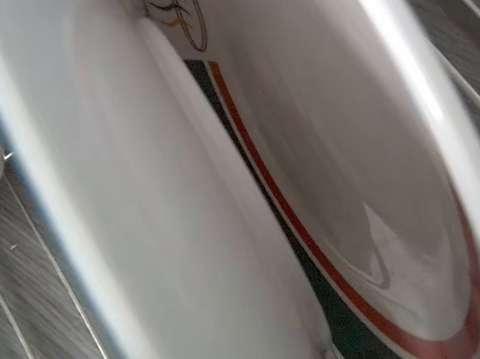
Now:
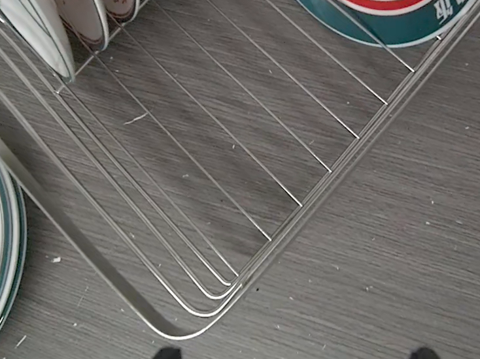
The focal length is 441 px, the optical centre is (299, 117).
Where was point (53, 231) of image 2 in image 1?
out of view
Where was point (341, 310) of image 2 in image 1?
out of view
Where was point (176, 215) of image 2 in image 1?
out of view
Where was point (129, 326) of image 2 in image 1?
out of view
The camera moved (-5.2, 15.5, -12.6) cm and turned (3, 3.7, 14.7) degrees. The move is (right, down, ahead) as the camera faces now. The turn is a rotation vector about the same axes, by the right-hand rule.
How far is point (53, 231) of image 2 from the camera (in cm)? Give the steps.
Match in image 1: out of view, so can't triangulate
Depth ≈ 34.4 cm
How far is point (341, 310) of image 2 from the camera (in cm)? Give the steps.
Match in image 1: out of view, so can't triangulate
Depth ≈ 30.6 cm
